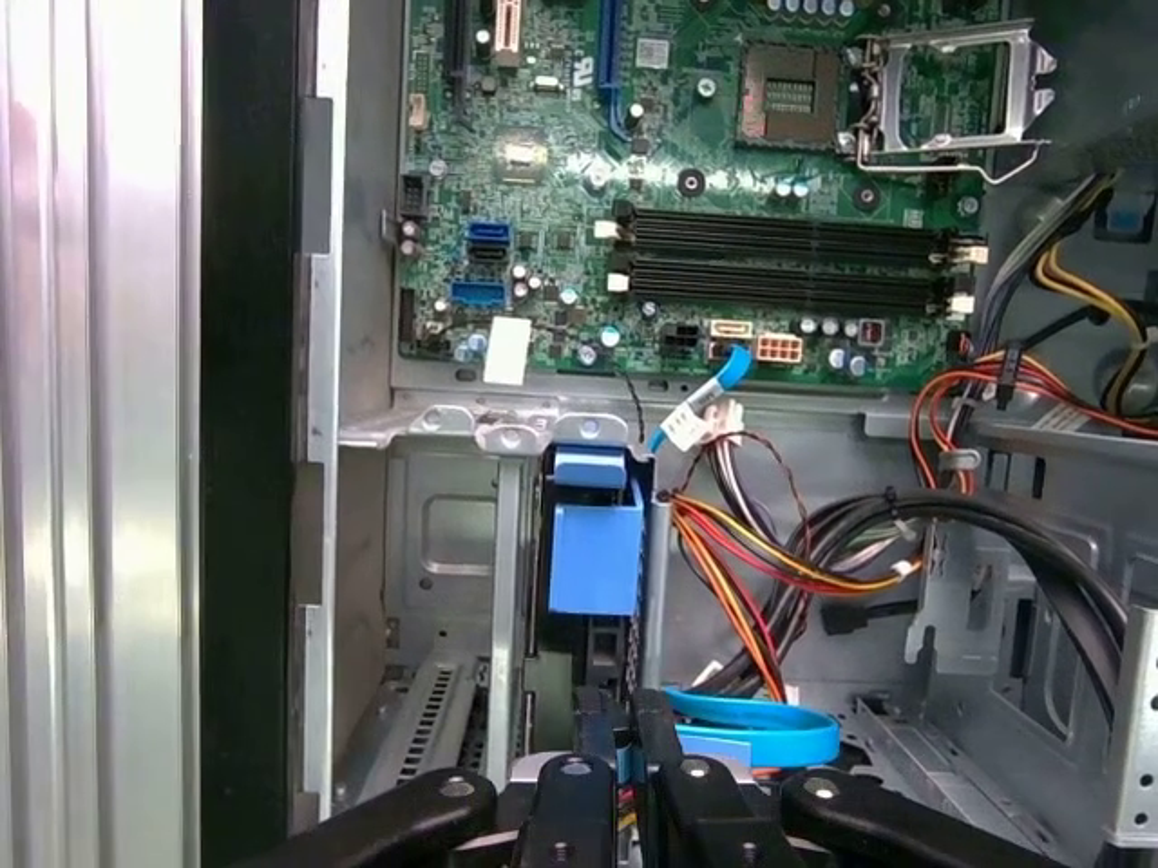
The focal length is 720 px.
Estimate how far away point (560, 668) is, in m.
0.176
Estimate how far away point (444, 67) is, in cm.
28.5
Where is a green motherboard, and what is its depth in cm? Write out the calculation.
Pixel: (628, 179)
Edge pixels: (404, 172), (981, 196)
Span in pixels = sqrt((981 - 404)**2 + (196 - 172)**2) = 577 px
True span ~ 24.3 cm
Distance from the camera = focal length * true span / span in pixels = 720 * 24.3 / 577 = 30.3 cm
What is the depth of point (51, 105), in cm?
30.3
